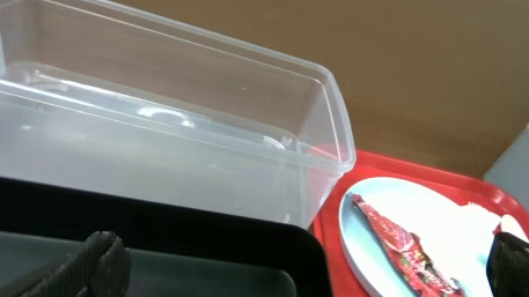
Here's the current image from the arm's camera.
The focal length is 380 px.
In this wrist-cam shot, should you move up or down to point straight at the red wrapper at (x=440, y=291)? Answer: Down.
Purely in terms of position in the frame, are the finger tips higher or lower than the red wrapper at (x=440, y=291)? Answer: Higher.
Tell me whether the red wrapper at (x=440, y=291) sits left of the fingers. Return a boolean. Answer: False
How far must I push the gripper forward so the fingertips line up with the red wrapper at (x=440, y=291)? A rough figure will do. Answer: 0.15 m.
